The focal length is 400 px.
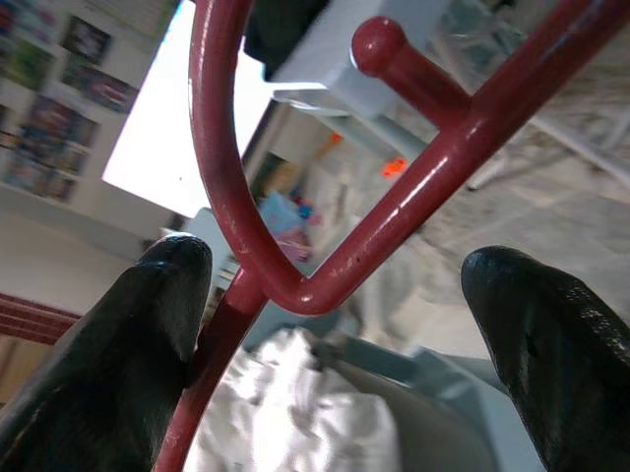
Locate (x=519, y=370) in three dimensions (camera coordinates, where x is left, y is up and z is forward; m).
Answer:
(-0.039, -0.025, 0.075)

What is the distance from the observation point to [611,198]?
837mm

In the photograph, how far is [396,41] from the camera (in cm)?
6.3

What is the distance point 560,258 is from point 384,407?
70.7 centimetres

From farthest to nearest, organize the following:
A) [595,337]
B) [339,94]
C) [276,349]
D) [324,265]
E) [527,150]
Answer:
[527,150]
[276,349]
[339,94]
[324,265]
[595,337]

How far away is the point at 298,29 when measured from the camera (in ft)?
1.408

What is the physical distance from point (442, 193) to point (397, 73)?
0.023 metres

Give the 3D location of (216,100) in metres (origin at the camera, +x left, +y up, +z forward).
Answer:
(0.018, 0.024, 0.069)

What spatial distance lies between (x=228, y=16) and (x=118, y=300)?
0.052m

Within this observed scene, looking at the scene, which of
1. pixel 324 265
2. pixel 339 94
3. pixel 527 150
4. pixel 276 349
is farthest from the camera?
pixel 527 150

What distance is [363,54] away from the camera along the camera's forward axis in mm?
65

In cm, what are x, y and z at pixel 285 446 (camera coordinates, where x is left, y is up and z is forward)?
(2.9, -19.8, 37.2)

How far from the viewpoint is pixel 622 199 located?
820mm

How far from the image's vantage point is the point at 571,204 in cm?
90.3

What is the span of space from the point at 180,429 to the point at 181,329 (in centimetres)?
2.5

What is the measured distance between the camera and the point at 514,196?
3.429 feet

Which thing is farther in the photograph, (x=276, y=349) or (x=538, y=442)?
(x=276, y=349)

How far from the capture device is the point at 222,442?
1.506 ft

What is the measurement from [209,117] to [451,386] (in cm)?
70.3

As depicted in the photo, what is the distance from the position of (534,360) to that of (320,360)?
1.267 ft

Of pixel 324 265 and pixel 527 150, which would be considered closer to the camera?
pixel 324 265

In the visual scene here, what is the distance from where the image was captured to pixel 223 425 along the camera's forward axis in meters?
0.471
